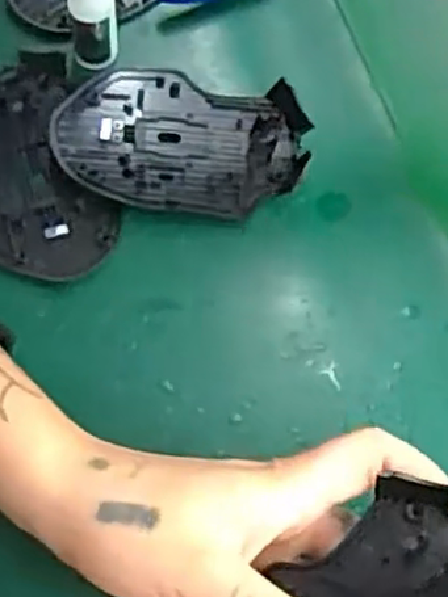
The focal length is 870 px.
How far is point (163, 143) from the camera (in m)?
0.40
